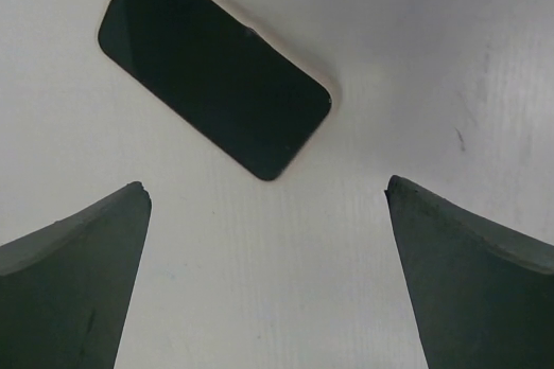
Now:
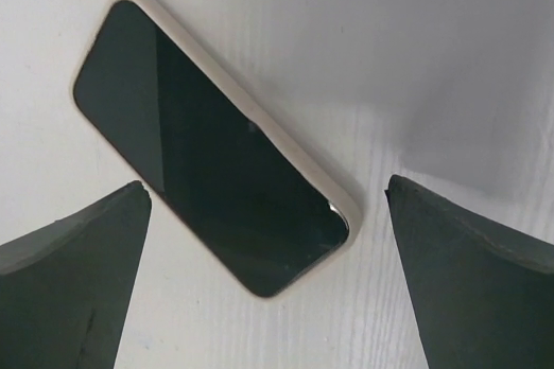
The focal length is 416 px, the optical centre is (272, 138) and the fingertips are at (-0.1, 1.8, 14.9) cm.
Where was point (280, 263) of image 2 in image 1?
[281, 145]
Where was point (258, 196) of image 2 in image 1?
[258, 90]
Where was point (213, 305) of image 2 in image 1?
[228, 210]
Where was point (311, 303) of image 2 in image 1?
[308, 178]
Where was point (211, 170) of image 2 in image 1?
[218, 76]
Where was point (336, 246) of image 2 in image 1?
[323, 115]
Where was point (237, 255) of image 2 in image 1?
[245, 148]
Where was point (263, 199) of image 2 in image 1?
[262, 92]
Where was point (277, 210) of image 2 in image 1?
[274, 98]
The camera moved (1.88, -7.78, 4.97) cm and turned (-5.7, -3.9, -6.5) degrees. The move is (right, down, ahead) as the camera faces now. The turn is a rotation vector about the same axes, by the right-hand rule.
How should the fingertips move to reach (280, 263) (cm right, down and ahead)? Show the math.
In image 1: (281, 145)
Lens distortion: small
With the camera's turn undone = (281, 145) rotated by (5.7, 3.9, 6.5) degrees = (311, 106)
Disparity in y = 106 - 263 = -157 px
Pixels from centre = 106 - 138 = -32 px
Depth = (focal length * move down - pixels from centre * move ahead) / disparity = (416 * (-7.78) - (-32) * 4.97) / (-157) = (-3236.48 - (-159.04)) / (-157) = -3077.44 / (-157) = 19.6 cm
Right of the camera = (x - centre x) * depth / focal length = (280 - 272) * 19.6 / 416 = 0.4 cm
Down from the camera = (y - centre y) * depth / focal length = (263 - 138) * 19.6 / 416 = 5.9 cm
Offset = (right, down, depth) - fingertips = (0.4, 5.9, 19.6) - (-0.1, 1.8, 14.9) = (0.5, 4.1, 4.7) cm
Between the fingers? no
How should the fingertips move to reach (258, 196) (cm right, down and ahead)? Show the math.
In image 1: (258, 90)
Lens distortion: small
With the camera's turn undone = (258, 90) rotated by (5.7, 3.9, 6.5) degrees = (294, 48)
Disparity in y = 48 - 196 = -148 px
Pixels from centre = 48 - 138 = -90 px
Depth = (focal length * move down - pixels from centre * move ahead) / disparity = (416 * (-7.78) - (-90) * 4.97) / (-148) = (-3236.48 - (-447.3)) / (-148) = -2789.18 / (-148) = 18.8 cm
Right of the camera = (x - centre x) * depth / focal length = (258 - 272) * 18.8 / 416 = -0.6 cm
Down from the camera = (y - centre y) * depth / focal length = (196 - 138) * 18.8 / 416 = 2.6 cm
Offset = (right, down, depth) - fingertips = (-0.6, 2.6, 18.8) - (-0.1, 1.8, 14.9) = (-0.5, 0.8, 3.9) cm
Between the fingers? no
